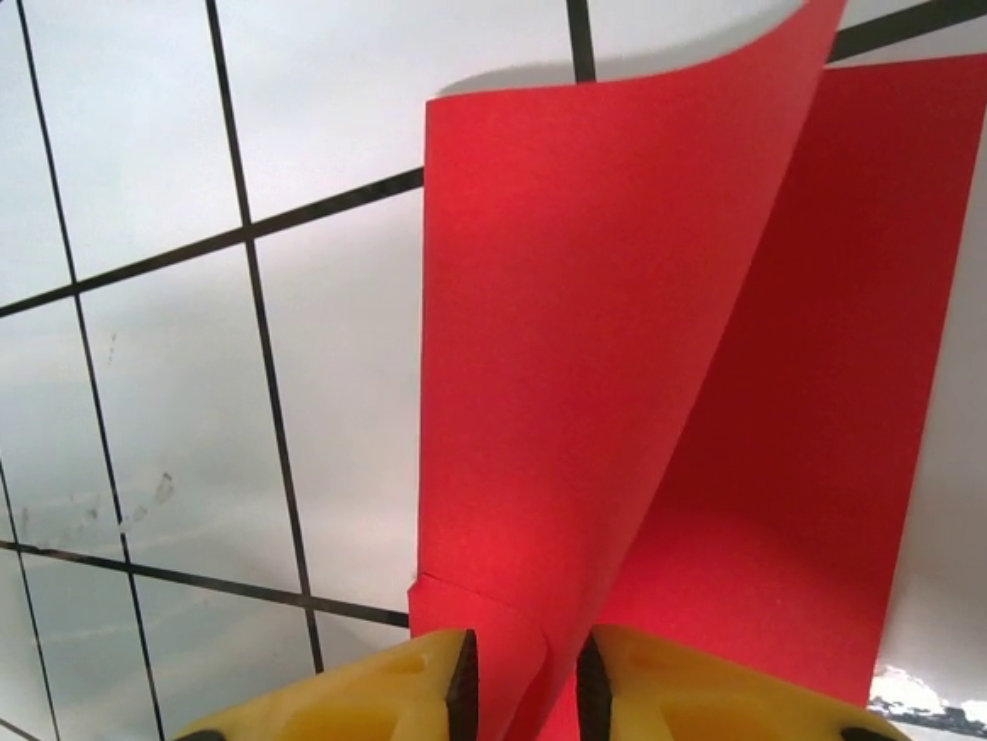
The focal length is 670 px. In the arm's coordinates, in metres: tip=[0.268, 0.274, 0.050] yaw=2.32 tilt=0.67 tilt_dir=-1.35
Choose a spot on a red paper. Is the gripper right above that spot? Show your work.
Red paper: pixel (760, 560)
Where the gripper would land: (638, 577)
Offset right in the image ≈ 0.021 m
Offset up in the image ≈ 0.008 m
Image right, in the arm's axes = (cos(yaw), sin(yaw)) = (cos(2.32), sin(2.32)) = (-0.681, 0.732)
Image up, in the arm's axes = (-sin(yaw), cos(yaw)) = (-0.732, -0.681)
Move = offset right × image right + offset up × image up = 0.021 × (-0.681, 0.732) + 0.008 × (-0.732, -0.681) = (-0.020, 0.010) m
New position = tip + move = (0.268, 0.274) + (-0.020, 0.010) = (0.248, 0.284) m
Distance to move = √((-0.020)² + 0.010²) = 0.022 m
Lined up (within 0.02 m)? 0.022 ≥ 0.02, so no
